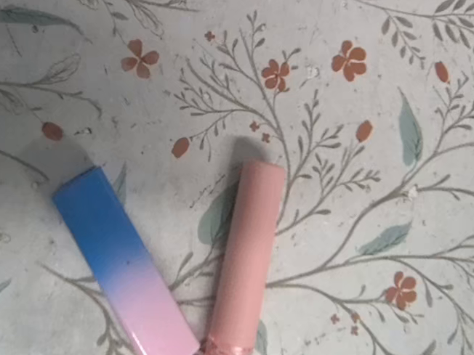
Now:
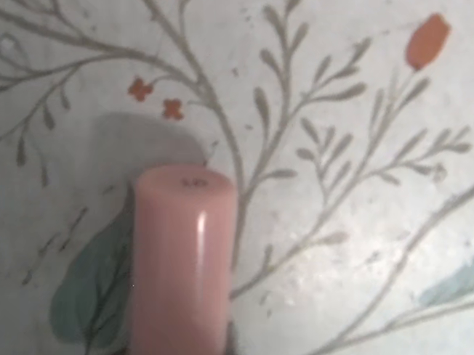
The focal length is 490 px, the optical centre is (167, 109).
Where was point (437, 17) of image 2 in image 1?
[367, 121]
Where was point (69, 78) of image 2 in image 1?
[227, 115]
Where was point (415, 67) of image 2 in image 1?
[359, 140]
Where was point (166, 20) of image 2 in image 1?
[268, 100]
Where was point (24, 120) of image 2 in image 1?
[206, 130]
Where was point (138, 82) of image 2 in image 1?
[254, 123]
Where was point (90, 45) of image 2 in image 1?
[237, 103]
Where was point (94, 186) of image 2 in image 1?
[229, 165]
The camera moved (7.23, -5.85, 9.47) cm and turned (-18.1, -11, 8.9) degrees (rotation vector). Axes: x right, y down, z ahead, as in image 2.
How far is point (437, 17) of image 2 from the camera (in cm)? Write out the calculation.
Match in image 1: (367, 121)
Lens distortion: small, but non-square pixels can throw off triangulation
Estimated depth ≈ 8.5 cm
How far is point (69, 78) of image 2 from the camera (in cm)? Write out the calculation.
Match in image 1: (227, 115)
Lens distortion: small
Without the rotation = (227, 115) rotated by (18.1, 11, -8.9) degrees = (320, -66)
Shift in x = 320 - 69 = 251 px
Pixels from centre = 320 - 167 = 153 px
Depth = (focal length × move right - pixels from centre × move ahead) / shift = (490 × 7.23 - 153 × 9.47) / 251 = (3542.7 - 1448.91) / 251 = 2093.79 / 251 = 8.3 cm
